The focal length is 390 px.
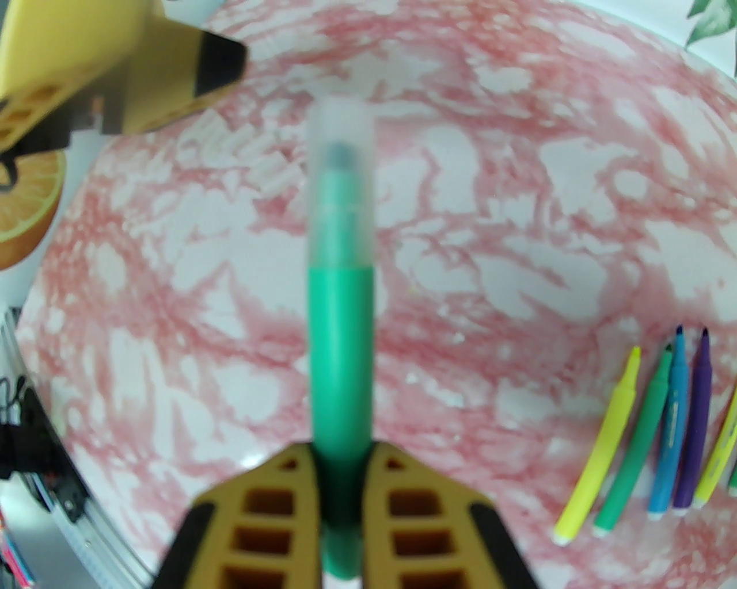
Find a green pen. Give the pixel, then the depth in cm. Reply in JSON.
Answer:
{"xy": [339, 356], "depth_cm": 7.8}

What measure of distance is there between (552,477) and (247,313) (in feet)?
0.768

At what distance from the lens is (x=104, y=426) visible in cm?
29.7

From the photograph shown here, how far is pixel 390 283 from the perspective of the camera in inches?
9.67

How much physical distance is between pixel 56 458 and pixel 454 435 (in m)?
0.428

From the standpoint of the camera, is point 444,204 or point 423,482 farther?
point 444,204

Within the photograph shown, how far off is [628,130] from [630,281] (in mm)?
126

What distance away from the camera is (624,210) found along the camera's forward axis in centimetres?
20.2

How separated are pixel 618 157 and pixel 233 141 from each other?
0.336m

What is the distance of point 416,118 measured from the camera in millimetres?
281

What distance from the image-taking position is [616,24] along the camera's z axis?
243 millimetres

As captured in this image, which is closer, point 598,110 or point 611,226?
point 611,226

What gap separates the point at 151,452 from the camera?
269mm

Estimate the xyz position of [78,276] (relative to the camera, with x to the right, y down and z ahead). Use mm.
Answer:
(-324, -2, 381)

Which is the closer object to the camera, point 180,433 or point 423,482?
point 423,482

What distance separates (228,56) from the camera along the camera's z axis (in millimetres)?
119

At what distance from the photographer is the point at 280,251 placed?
0.283 metres

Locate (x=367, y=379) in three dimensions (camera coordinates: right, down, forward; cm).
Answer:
(0.5, 2.2, 8.0)
